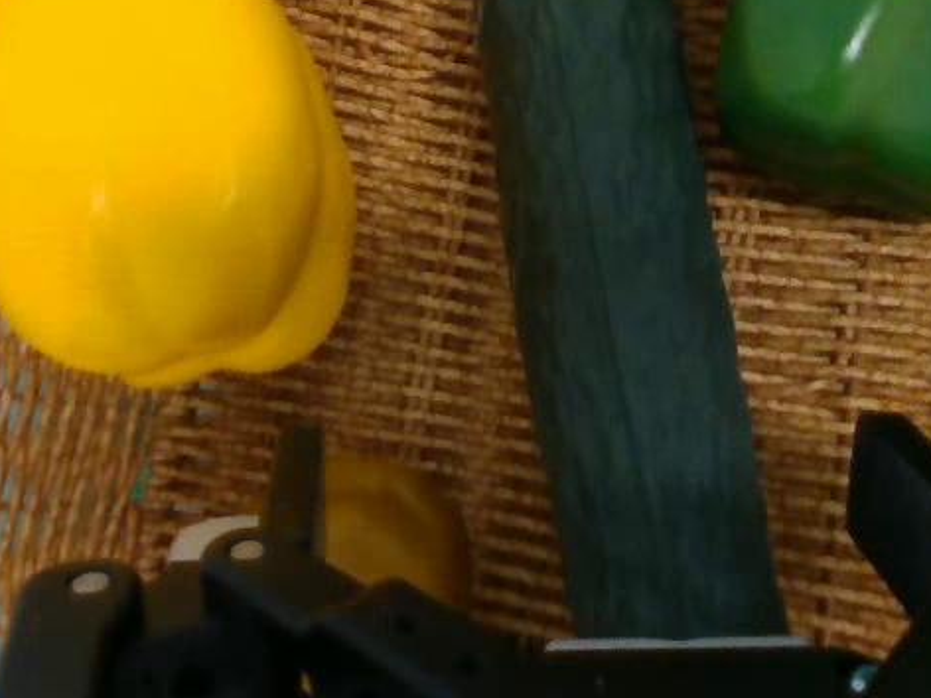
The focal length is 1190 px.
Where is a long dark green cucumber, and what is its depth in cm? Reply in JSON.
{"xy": [606, 206], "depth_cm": 21.1}
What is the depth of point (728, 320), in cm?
21.2
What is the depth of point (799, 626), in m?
0.23
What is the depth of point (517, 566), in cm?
24.5
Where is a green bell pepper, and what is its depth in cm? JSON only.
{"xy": [890, 6], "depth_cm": 18.8}
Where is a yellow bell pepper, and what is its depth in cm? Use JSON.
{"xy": [143, 166], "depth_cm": 20.5}
